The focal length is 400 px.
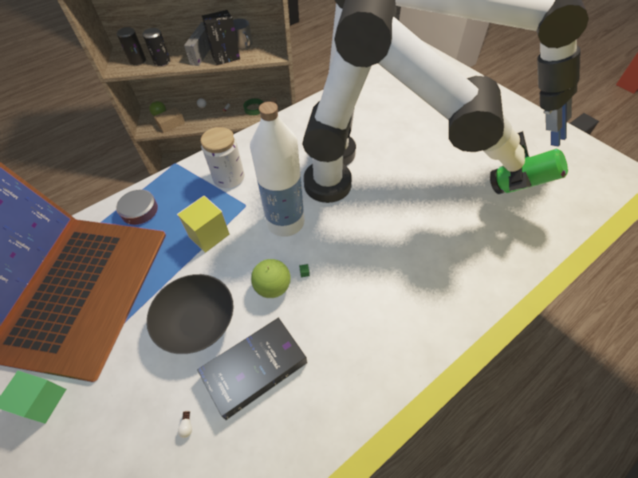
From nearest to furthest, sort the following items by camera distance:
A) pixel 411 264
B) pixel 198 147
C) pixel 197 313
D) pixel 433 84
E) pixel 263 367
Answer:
pixel 433 84
pixel 263 367
pixel 197 313
pixel 411 264
pixel 198 147

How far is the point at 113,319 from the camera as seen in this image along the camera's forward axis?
2.536 feet

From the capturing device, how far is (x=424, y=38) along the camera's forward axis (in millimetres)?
2488

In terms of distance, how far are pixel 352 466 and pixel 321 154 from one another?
2.036 ft

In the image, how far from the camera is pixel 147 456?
649 millimetres

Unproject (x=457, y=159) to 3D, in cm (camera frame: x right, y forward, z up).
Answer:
(35.2, 101.5, 20.2)

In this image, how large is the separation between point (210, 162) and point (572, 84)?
760mm

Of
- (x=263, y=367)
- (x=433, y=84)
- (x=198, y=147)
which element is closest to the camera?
(x=433, y=84)

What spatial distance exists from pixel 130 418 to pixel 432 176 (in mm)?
818

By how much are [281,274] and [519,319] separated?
460 millimetres

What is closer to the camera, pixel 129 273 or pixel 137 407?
pixel 137 407

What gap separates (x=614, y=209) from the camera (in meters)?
0.915

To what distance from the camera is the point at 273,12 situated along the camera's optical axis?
162.0 cm

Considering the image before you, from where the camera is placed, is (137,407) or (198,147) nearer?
(137,407)

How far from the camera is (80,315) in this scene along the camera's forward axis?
78.0cm

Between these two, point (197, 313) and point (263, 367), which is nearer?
point (263, 367)

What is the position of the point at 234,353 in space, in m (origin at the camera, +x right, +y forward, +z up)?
(-0.149, 0.707, -0.203)

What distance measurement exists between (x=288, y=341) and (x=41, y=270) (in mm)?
556

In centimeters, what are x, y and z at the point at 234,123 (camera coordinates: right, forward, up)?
(-38.2, 181.3, 52.4)

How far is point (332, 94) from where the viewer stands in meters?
0.725

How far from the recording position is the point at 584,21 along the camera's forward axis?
0.691 metres

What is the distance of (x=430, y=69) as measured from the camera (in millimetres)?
636

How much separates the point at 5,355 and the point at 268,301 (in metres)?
0.490
